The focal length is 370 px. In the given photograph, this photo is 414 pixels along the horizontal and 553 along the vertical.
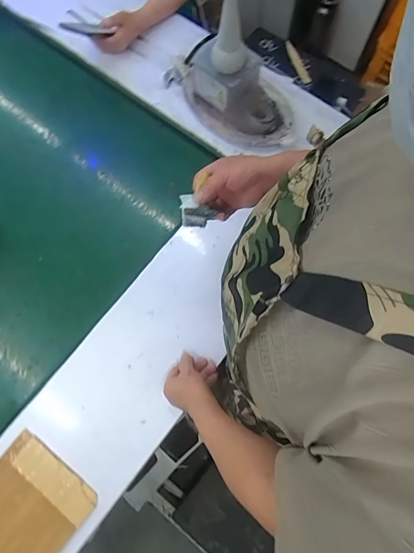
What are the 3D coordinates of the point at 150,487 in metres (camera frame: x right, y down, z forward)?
(-0.175, 0.655, 1.138)

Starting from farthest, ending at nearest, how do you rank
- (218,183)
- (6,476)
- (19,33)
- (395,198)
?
(19,33)
(6,476)
(218,183)
(395,198)

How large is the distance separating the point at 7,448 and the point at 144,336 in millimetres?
330

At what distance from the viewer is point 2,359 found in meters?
0.796

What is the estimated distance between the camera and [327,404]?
0.708 feet

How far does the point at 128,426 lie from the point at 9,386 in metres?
0.281

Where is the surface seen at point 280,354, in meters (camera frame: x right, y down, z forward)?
(0.056, 0.059, 0.280)

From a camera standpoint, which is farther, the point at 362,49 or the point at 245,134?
the point at 362,49

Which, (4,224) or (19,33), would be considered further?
(19,33)

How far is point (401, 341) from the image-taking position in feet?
0.605

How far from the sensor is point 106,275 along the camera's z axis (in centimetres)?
87.3

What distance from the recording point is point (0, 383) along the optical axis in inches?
30.75

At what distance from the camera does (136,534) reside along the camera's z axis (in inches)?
54.79

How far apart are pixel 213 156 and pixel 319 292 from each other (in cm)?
70.7

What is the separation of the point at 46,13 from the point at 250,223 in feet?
3.180

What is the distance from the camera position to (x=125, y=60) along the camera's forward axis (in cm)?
94.0

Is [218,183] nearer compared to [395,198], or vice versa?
[395,198]

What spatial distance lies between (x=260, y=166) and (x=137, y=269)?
0.447 meters

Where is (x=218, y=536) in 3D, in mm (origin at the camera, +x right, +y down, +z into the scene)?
(34, 766, 1079)

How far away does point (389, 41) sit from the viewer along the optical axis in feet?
4.775

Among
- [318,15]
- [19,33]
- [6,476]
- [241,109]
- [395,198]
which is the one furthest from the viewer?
[318,15]

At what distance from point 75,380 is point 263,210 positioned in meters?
0.525

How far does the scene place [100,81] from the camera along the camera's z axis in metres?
0.964
